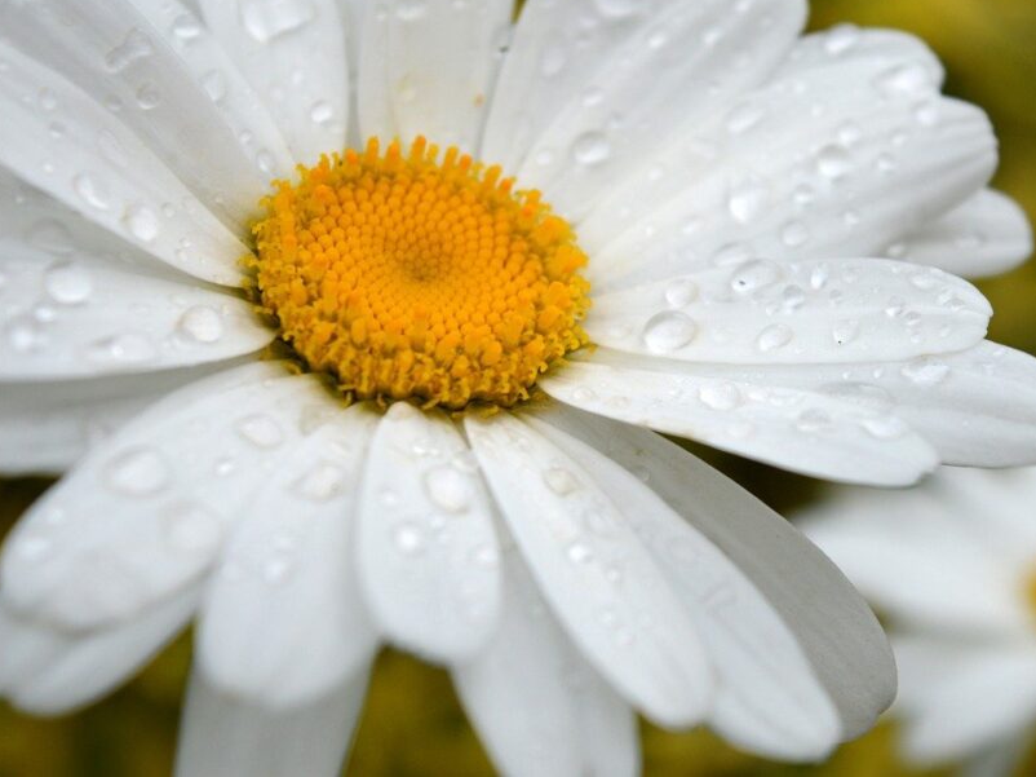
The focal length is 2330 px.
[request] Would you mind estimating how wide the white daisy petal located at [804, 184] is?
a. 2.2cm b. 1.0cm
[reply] b. 1.0cm
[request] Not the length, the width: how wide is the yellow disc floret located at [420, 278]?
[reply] 1.9cm.
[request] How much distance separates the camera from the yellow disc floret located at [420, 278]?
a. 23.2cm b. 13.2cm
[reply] b. 13.2cm
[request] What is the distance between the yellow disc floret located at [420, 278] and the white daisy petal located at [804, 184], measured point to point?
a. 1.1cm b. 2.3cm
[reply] b. 2.3cm
